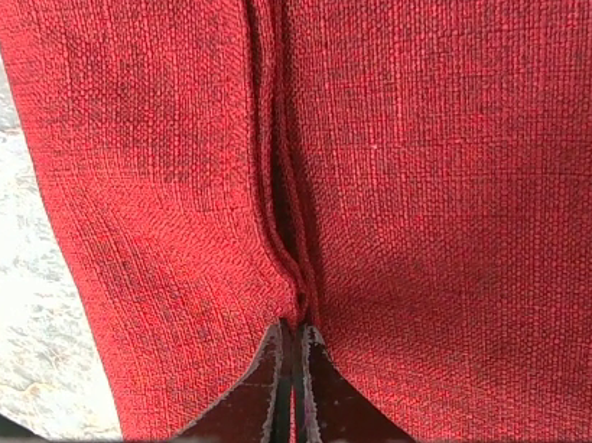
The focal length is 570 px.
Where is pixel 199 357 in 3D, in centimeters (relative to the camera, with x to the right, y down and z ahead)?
(-2.8, 3.9, 16.1)

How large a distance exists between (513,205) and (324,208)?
4.1 centimetres

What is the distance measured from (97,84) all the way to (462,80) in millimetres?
84

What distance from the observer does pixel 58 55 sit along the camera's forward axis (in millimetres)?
138

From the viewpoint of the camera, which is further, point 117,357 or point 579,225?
point 117,357

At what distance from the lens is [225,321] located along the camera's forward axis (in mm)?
154

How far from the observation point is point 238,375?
159 mm

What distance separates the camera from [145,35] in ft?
0.427

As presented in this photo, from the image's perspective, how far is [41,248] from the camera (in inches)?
7.37

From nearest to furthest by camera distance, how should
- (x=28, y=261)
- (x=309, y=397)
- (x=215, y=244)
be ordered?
(x=309, y=397) < (x=215, y=244) < (x=28, y=261)

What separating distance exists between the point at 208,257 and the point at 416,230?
0.175ft

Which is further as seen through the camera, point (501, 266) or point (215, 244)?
point (215, 244)

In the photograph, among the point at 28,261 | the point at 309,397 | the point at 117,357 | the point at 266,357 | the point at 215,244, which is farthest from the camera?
the point at 28,261

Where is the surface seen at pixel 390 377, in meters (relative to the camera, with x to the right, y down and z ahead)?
(0.024, 0.040, 0.142)

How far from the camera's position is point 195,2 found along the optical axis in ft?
0.410

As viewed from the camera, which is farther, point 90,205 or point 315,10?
point 90,205

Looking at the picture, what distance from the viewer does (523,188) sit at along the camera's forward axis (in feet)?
0.372

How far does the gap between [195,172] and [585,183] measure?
0.276 ft

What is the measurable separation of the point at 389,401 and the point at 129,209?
8.4 centimetres

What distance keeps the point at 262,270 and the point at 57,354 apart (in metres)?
0.111

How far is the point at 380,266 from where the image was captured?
132mm

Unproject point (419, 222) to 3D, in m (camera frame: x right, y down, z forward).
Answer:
(0.027, 0.000, 0.124)

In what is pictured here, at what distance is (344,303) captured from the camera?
13.9 cm
